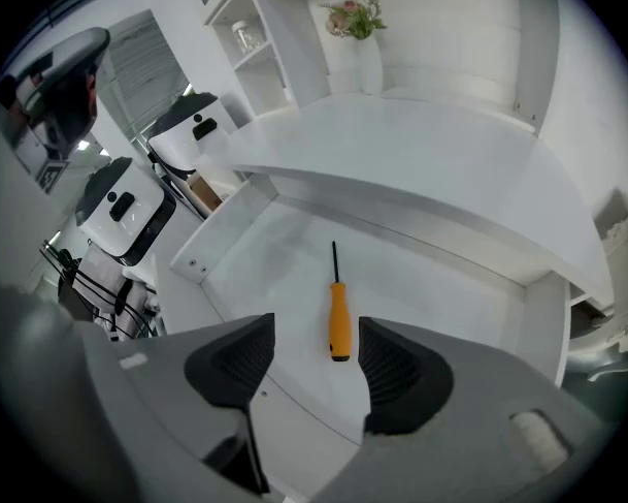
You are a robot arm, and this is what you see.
[request] Work out how far the screwdriver seen at x=340, y=318 is from the camera's viewpoint. Roughly is fine. Write numbers in words.
[reply] Seventeen centimetres.
[request] distance from camera to the point at x=408, y=253? Roughly is fine. Write numbers in words.
[reply] Twenty-one centimetres.
[request] How far back from the lens is the point at x=460, y=255? Roughly is fine. Write numbers in words.
[reply] Eighteen centimetres.
[request] how far between the screwdriver seen at x=340, y=318 and the point at x=460, y=255
Roughly is fine. Write numbers in words.
[reply] Twenty centimetres.
[request] What is the direct line distance between the point at x=349, y=130 and the point at x=408, y=293? Roughly is fine. Write numbers in words.
[reply] Twenty-six centimetres.
[request] Find the depth of the point at x=314, y=127. Roughly is fine. Write numbers in words.
[reply] Twenty-five centimetres.
[request] What distance is there between the point at x=187, y=164 and the point at x=196, y=194? Roughly is fine. Write numbers in words.
[reply] Thirty centimetres.
[request] What distance separates the point at x=314, y=127 from the point at x=408, y=253? Roughly is fine. Write numbers in words.
[reply] Twenty-eight centimetres.
